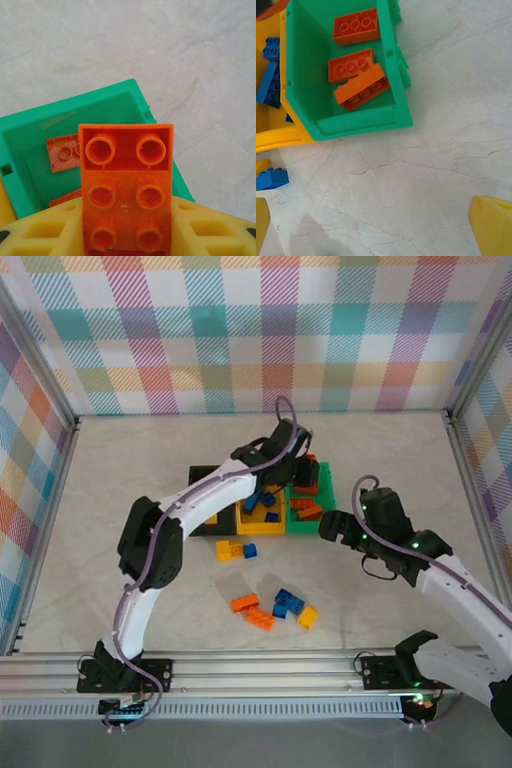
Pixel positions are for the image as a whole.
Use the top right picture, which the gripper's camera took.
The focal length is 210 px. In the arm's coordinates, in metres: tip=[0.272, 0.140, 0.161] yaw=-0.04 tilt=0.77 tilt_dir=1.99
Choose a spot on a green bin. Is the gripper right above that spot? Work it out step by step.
Green bin: at (356, 127)
Going straight down, the gripper lands at: (422, 187)
Offset right in the picture ≈ -0.060 m
Offset up in the picture ≈ 0.066 m
Picture right, in the arm's axes = (cos(yaw), sin(yaw)) = (cos(-0.04), sin(-0.04)) = (0.999, -0.040)
Picture up, in the arm's axes = (-sin(yaw), cos(yaw)) = (0.040, 0.999)
Move = offset right × picture right + offset up × picture up = -0.060 × (0.999, -0.040) + 0.066 × (0.040, 0.999) = (-0.057, 0.068) m
Target = tip + move = (0.272, 0.140) + (-0.057, 0.068) = (0.215, 0.208) m
Distance to move = √((-0.057)² + 0.068²) = 0.089 m
Lined up (within 0.02 m)? 0.089 ≥ 0.02, so no
